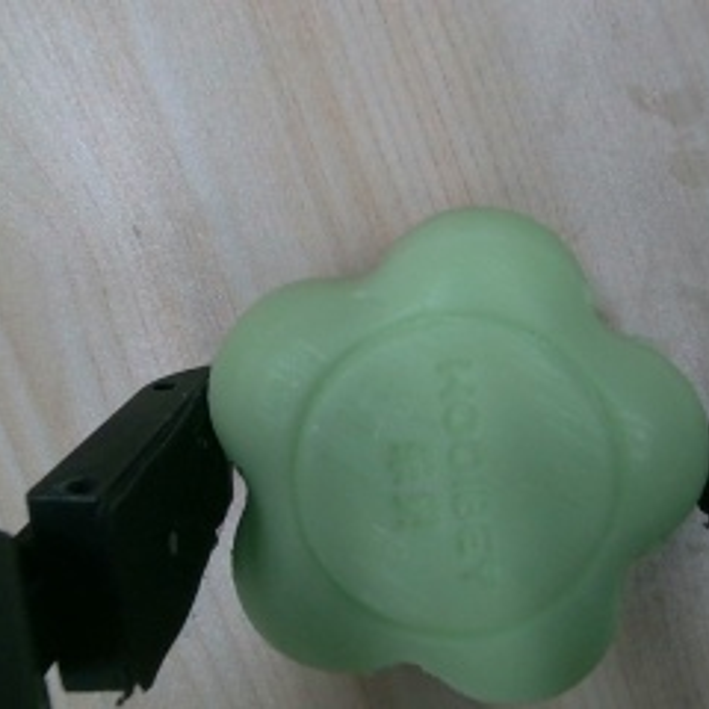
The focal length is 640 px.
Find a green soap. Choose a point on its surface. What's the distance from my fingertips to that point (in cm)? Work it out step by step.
Where the fingertips would meet: at (454, 391), depth ≈ 11.2 cm
Green soap: at (462, 435), depth ≈ 7.5 cm
Forward = object depth - fingertip depth = 7.5 - 11.2 = -3.7 cm
Right of the fingertips ≈ -0.2 cm
Down from the fingertips ≈ 0.3 cm
Distance = sqrt(forward^2 + right^2 + down^2) = sqrt((-3.7)^2 + (-0.2)^2 + 0.3^2) = 3.7 cm
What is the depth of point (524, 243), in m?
0.078
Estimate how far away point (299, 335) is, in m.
0.077
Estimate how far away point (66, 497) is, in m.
0.061
